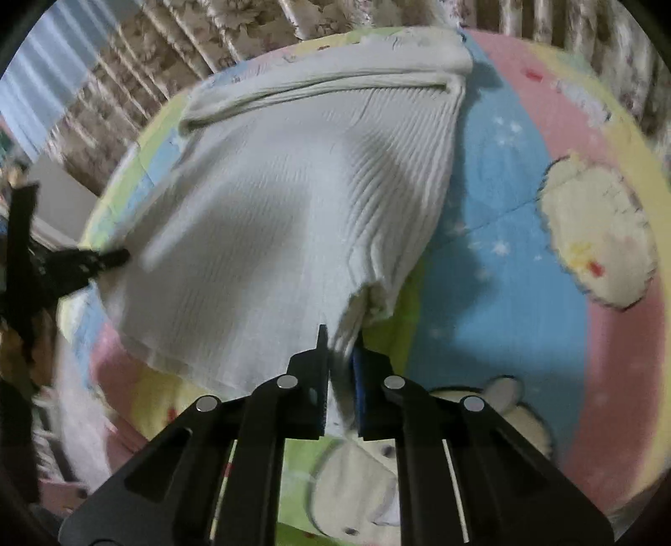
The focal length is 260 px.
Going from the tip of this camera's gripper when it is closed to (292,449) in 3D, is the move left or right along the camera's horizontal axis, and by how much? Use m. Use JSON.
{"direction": "left", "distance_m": 0.025}

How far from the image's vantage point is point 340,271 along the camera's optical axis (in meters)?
0.12

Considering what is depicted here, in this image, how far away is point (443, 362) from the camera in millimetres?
128

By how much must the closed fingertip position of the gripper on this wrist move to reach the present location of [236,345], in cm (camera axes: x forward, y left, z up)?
(2.1, 6.4, -1.2)

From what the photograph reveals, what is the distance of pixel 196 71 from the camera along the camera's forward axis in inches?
24.62

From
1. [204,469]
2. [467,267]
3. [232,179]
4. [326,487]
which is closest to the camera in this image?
[204,469]

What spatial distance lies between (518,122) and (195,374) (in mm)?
352

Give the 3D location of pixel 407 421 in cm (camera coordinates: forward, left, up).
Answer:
(6.1, -2.0, -4.2)

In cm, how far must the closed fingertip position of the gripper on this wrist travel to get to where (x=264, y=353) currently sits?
4.7

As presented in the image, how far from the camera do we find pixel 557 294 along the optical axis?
119 millimetres

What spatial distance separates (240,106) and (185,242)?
0.21 metres

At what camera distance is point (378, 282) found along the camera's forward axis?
0.383 ft

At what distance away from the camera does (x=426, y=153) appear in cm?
17.0

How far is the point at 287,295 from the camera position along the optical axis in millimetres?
156

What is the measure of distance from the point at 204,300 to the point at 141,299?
0.08 meters

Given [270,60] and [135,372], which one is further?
[270,60]

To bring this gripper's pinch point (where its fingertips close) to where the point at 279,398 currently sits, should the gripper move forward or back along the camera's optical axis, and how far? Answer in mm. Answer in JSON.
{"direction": "back", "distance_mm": 59}

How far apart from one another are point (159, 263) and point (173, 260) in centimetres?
2.2

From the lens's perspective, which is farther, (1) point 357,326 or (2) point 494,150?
(2) point 494,150

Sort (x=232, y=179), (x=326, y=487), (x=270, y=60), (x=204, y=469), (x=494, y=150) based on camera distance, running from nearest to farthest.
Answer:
(x=204, y=469)
(x=326, y=487)
(x=494, y=150)
(x=232, y=179)
(x=270, y=60)

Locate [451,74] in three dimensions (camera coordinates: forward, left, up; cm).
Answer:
(18.6, -11.7, 19.6)

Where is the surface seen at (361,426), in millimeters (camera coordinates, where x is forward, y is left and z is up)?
(66, -8, -46)

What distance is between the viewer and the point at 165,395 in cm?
15.4

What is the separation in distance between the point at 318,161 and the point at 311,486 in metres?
0.21

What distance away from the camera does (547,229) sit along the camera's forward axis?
13.2 centimetres

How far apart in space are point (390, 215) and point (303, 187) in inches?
2.95
